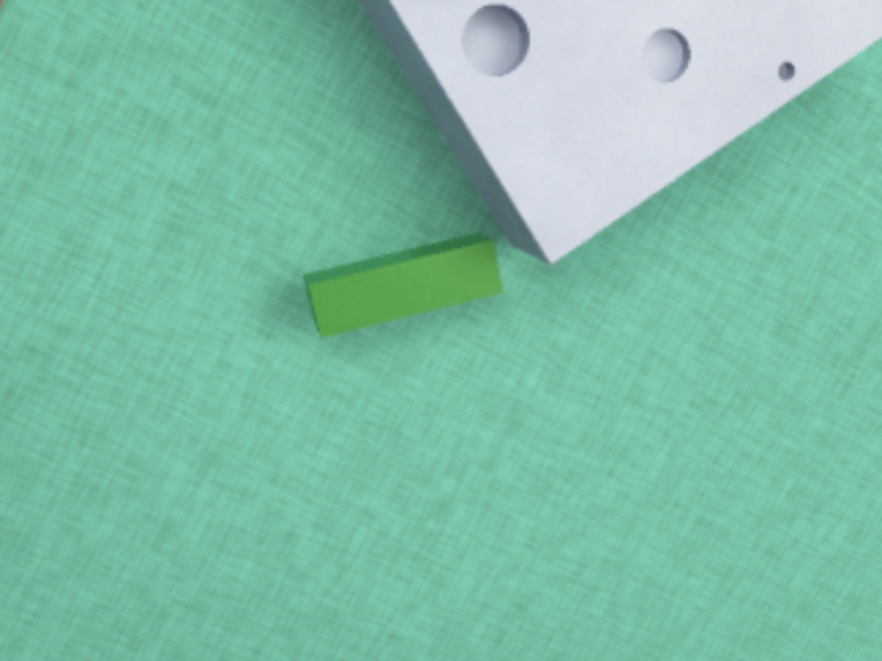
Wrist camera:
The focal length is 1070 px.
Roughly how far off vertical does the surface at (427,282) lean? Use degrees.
90

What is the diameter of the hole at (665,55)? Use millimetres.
19

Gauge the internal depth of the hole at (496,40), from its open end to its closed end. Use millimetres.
11

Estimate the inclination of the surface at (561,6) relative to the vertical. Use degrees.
90

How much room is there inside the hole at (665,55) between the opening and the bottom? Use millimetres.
7

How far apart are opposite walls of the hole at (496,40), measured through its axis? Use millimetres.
24

